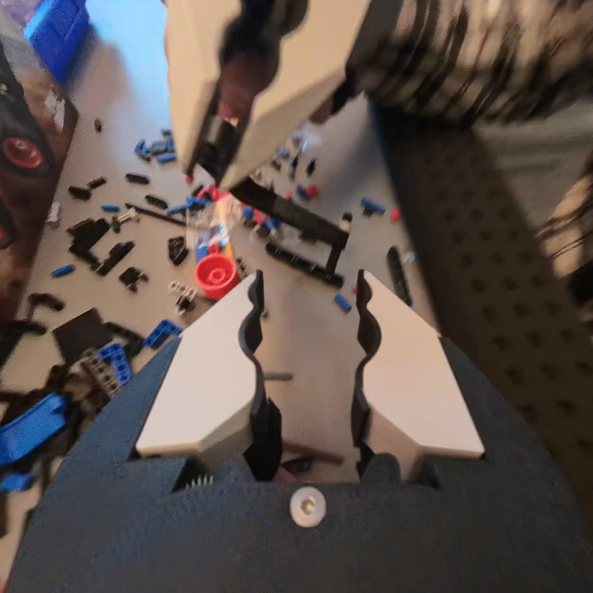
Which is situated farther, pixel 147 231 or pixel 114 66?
pixel 114 66

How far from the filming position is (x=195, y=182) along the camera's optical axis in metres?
0.288

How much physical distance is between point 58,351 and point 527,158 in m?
1.797

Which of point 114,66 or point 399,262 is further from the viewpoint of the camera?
point 114,66

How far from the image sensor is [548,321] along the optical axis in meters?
0.190

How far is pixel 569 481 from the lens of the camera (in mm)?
148

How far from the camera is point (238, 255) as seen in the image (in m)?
0.248

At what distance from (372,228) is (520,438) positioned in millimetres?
216

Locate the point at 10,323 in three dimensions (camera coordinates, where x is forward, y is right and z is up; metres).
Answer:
(0.217, -0.202, -0.020)

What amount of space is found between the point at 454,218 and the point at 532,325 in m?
0.099

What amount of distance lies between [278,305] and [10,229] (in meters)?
0.213

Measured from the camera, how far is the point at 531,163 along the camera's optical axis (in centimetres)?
129.8

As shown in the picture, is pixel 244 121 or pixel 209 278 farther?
pixel 209 278

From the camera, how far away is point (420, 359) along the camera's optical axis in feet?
0.267

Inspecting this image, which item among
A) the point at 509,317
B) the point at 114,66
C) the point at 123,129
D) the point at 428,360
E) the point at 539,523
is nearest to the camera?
the point at 539,523

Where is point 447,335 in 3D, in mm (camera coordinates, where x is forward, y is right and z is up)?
(199, 107, -28)

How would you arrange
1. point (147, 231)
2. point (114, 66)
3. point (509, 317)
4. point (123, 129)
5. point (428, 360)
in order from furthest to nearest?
1. point (114, 66)
2. point (123, 129)
3. point (147, 231)
4. point (509, 317)
5. point (428, 360)

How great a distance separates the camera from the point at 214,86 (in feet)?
0.291

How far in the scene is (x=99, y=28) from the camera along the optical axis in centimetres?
42.5

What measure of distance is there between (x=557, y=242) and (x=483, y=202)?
85mm

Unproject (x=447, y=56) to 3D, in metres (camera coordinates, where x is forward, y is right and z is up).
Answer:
(0.223, 0.117, 0.185)

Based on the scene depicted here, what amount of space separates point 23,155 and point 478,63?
1.235ft

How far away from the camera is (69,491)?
2.20 inches
